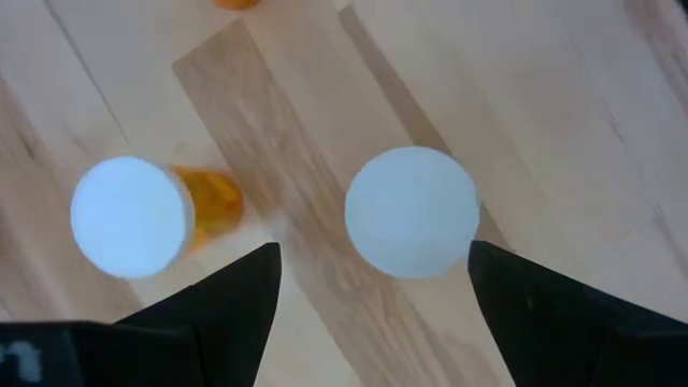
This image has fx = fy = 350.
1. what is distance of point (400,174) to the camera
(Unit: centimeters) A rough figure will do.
12 cm
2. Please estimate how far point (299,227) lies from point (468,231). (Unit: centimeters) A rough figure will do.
10 cm
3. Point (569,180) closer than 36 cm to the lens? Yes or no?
Yes
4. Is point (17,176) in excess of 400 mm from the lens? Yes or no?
No
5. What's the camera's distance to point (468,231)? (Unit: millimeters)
116 mm
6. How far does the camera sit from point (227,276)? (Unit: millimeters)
80 mm
